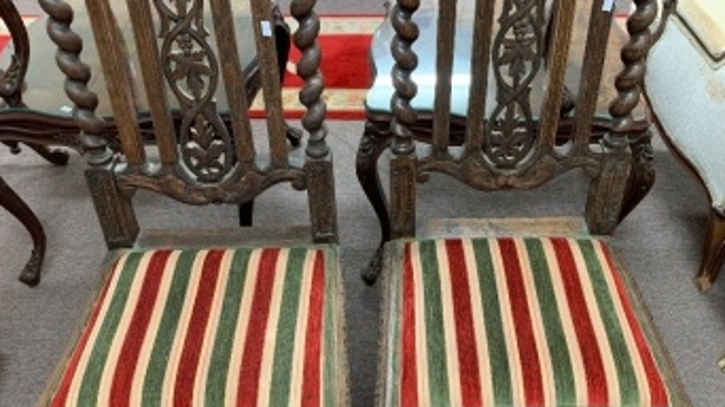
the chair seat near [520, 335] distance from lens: 5.3 ft
